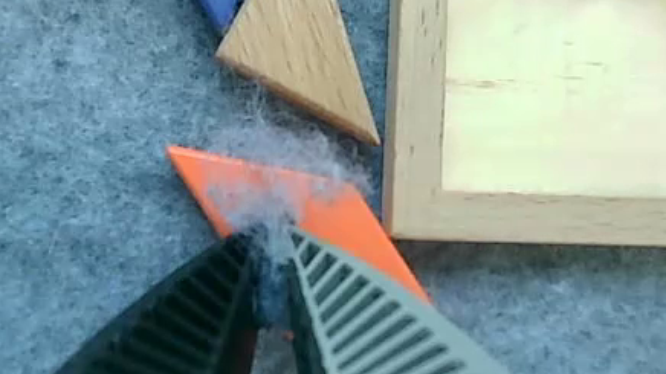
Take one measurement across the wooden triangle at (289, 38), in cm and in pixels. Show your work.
Real span ~ 2.3 cm
Edge pixels: (220, 60), (343, 22)
Span in the image = sqrt((343 - 220)**2 + (60 - 22)**2) = 129 px
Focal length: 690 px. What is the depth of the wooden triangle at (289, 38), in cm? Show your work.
Depth = focal length * real span / span in the image = 690 * 2.3 / 129 = 12.3 cm
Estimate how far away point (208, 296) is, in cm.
10.6
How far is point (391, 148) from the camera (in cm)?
12.7
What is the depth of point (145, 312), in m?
0.100
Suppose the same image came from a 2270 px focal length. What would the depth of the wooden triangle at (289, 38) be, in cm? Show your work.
Depth = focal length * real span / span in the image = 2270 * 2.3 / 129 = 40.5 cm
